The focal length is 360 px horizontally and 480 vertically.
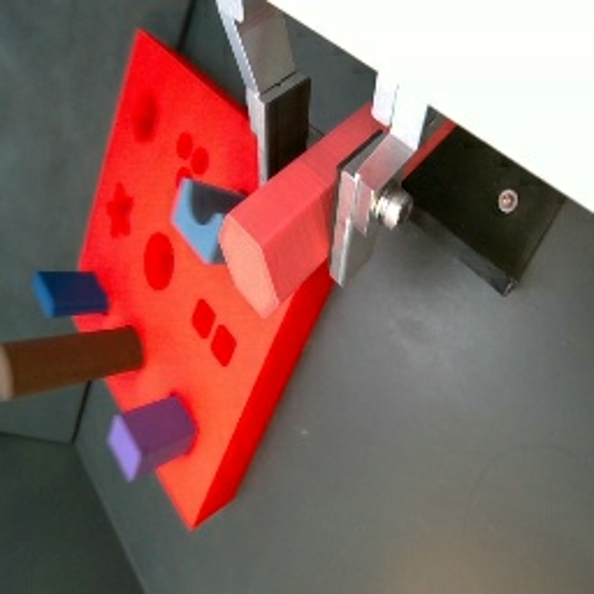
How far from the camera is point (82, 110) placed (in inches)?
13.83

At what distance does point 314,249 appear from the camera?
13.7cm

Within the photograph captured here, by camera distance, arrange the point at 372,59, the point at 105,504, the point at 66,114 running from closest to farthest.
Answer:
the point at 372,59 → the point at 66,114 → the point at 105,504

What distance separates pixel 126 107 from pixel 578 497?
390 millimetres

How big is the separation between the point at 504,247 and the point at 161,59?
10.83 inches

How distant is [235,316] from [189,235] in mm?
64

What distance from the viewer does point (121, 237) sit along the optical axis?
0.332 meters

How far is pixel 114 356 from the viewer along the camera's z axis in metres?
0.298

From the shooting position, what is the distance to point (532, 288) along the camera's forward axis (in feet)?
0.670

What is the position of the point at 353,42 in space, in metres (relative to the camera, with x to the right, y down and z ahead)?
(0.015, -0.045, 0.084)

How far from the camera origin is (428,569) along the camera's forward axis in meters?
0.240

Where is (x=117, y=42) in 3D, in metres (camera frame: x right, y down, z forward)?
(-0.162, -0.180, 0.336)

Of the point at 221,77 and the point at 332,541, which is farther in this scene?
the point at 221,77

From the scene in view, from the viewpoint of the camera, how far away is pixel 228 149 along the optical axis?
25.9 cm

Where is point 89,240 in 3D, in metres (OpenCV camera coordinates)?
(-0.201, -0.045, 0.362)

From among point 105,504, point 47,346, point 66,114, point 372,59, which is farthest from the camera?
point 105,504

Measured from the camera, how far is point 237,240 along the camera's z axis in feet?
0.427

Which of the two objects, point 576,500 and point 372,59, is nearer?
point 372,59

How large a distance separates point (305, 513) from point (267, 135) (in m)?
0.234

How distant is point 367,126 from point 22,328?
0.441 m

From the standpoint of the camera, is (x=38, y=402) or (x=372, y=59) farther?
(x=38, y=402)

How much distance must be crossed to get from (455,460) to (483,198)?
0.122m

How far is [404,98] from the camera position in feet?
0.322
